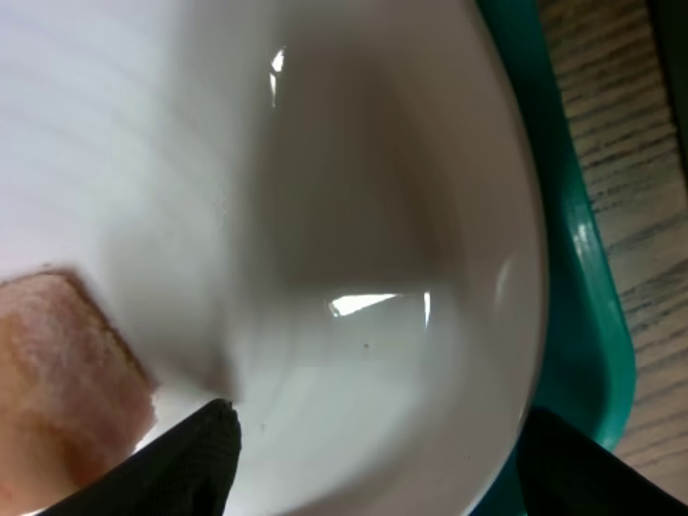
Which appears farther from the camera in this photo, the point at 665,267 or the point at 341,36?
the point at 665,267

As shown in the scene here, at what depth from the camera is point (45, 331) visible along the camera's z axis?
0.079 metres

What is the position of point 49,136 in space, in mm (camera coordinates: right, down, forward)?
(-47, -19, 78)

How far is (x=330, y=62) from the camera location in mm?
68

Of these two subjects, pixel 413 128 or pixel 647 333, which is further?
pixel 647 333

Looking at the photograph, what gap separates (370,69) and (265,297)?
0.045m

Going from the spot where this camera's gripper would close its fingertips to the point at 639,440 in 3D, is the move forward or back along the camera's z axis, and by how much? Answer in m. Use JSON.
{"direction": "forward", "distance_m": 0.017}

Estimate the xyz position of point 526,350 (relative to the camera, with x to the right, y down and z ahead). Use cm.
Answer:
(3.0, 1.5, 7.5)

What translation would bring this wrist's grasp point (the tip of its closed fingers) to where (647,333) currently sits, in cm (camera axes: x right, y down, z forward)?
(6.0, -1.7, 0.2)

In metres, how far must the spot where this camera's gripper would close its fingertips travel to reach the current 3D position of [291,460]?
0.025

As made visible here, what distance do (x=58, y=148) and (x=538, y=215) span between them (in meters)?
0.076

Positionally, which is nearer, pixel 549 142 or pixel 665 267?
pixel 549 142

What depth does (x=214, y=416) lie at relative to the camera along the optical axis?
86 mm

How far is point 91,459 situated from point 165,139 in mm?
56

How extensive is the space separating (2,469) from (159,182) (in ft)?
0.176

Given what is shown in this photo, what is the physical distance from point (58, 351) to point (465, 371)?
0.070 m

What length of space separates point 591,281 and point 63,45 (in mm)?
87

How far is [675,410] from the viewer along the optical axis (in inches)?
4.20

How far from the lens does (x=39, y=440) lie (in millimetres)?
79

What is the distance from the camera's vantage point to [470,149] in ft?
0.216

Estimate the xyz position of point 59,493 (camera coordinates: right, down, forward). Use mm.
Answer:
(-48, 40, 81)

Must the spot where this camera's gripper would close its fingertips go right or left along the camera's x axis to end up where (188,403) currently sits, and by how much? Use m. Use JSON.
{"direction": "left", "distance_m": 0.039}

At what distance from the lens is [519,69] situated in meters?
0.060

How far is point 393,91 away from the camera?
6.7 centimetres

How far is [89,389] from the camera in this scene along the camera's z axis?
8.4 centimetres
